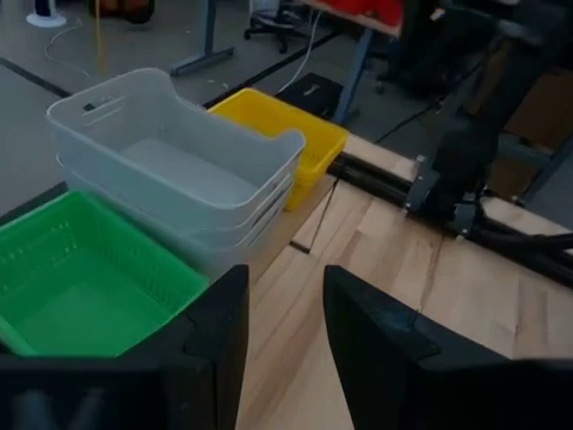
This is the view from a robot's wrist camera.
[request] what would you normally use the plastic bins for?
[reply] storing or carrying things
[request] How far away does the green basket at x=69, y=281 sit from the point where this was shot (centimetres)? Spell it out.
[reply] Thirty-two centimetres.
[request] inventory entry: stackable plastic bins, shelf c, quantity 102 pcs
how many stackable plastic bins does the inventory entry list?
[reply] the entry lists 102 pcs.
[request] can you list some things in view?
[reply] plastic bins, a wooden table, black gripper fingers
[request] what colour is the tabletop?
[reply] light brown wood
